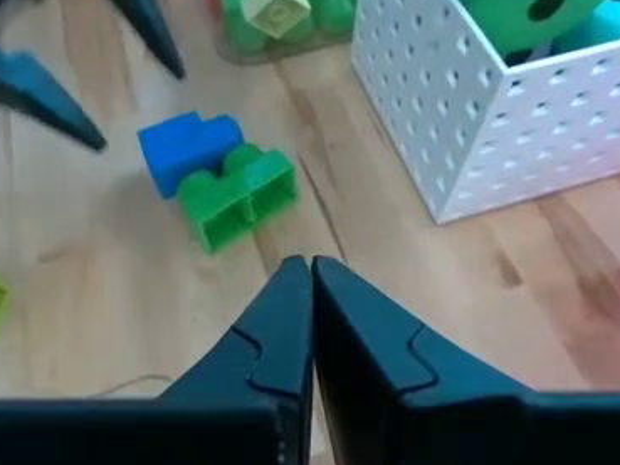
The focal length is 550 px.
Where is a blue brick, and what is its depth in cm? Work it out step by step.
Position in the image: (187, 145)
Endpoints: (149, 167), (239, 126)
Size in pixels = √((239 - 149)² + (167 - 126)²) = 99 px
Physical size ≈ 5.8 cm
Distance = focal length · physical size / size in pixels = 550 · 5.8 / 99 = 32.2 cm
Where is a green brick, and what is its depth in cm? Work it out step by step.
Position in the image: (231, 203)
Endpoints: (189, 222), (289, 162)
Size in pixels = √((289 - 189)² + (222 - 162)²) = 117 px
Physical size ≈ 6.5 cm
Distance = focal length · physical size / size in pixels = 550 · 6.5 / 117 = 30.6 cm
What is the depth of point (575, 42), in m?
0.285
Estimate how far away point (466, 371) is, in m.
0.062
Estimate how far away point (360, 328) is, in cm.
7.3
